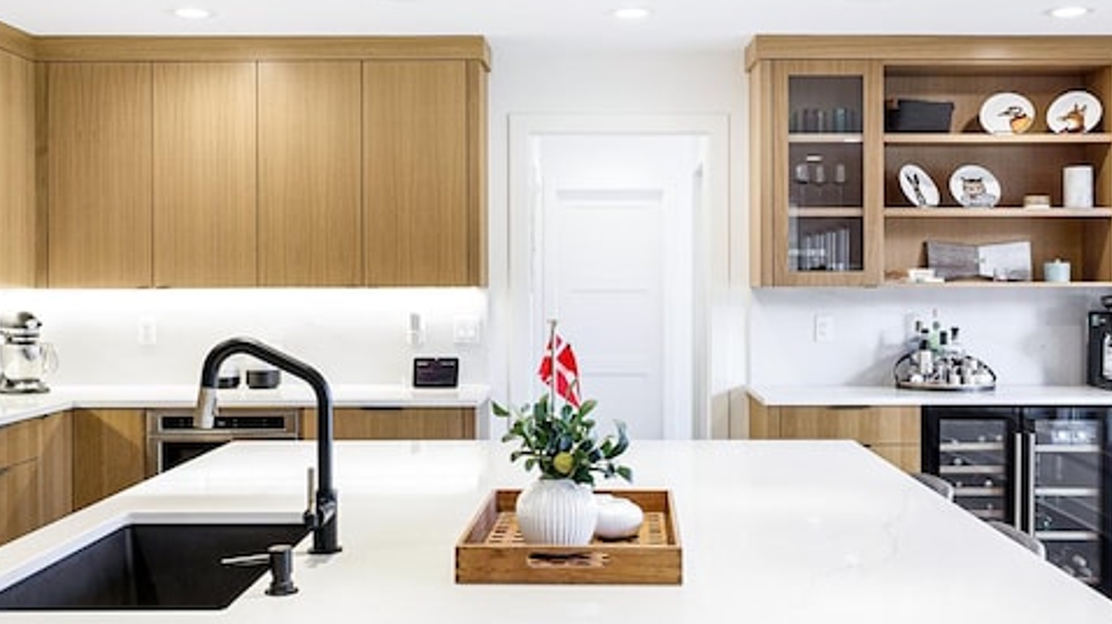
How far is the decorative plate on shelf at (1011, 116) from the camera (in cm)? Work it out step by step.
Edge pixels: (978, 114), (1036, 114)
Physical size ~ 26.2 cm
Apparent size = 1036 - 978 = 58 px
Focal length ~ 1130 px
Distance from the camera = focal length * physical size / apparent size = 1130 * 26.2 / 58 = 510.4 cm
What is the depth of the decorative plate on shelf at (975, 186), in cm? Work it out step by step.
Edge pixels: (948, 186), (1001, 186)
Physical size ~ 23.5 cm
Apparent size = 1001 - 948 = 53 px
Distance from the camera = focal length * physical size / apparent size = 1130 * 23.5 / 53 = 501.0 cm
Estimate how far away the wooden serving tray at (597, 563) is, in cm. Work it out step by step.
Edge pixels: (454, 549), (682, 549)
Physical size ~ 35.5 cm
Apparent size = 682 - 454 = 228 px
Distance from the camera = focal length * physical size / apparent size = 1130 * 35.5 / 228 = 175.9 cm
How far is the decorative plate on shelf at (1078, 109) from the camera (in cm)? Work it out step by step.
Edge pixels: (1045, 112), (1103, 112)
Physical size ~ 25.8 cm
Apparent size = 1103 - 1045 = 58 px
Distance from the camera = focal length * physical size / apparent size = 1130 * 25.8 / 58 = 502.7 cm
